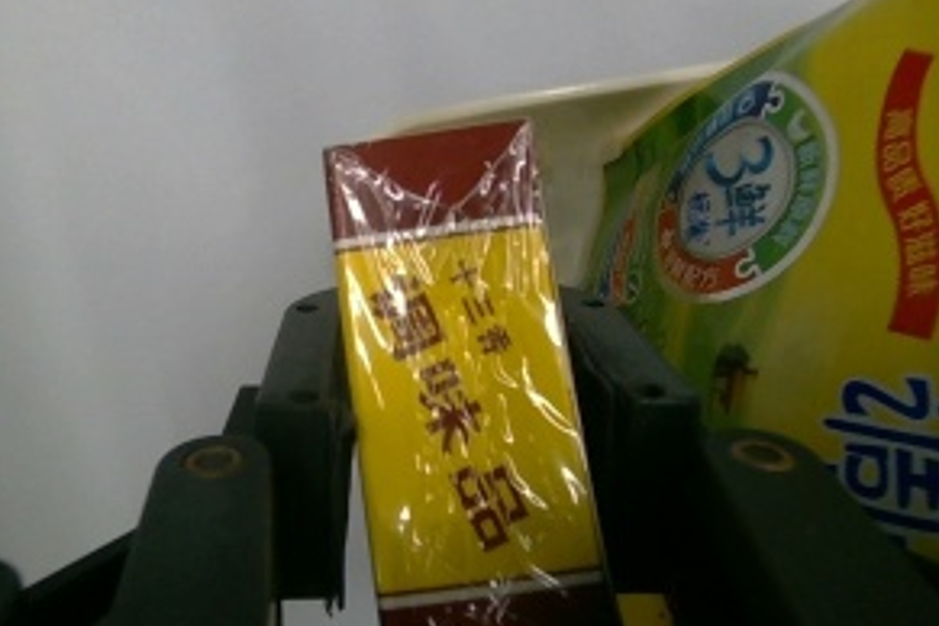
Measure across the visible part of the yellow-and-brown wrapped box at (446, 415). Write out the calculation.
True size ≈ 2.5 cm
Endpoints: (355, 427), (576, 398)
Size in the image = √((576 - 355)² + (427 - 398)²) = 223 px
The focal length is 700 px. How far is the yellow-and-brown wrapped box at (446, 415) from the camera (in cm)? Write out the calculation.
Depth = focal length · true size / size in the image = 700 · 2.5 / 223 = 7.8 cm
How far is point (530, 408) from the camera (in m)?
0.078
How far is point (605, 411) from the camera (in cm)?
7.8
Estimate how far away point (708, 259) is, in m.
0.129
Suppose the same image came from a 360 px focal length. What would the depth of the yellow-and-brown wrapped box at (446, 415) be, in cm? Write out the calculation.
Depth = focal length · true size / size in the image = 360 · 2.5 / 223 = 4.0 cm
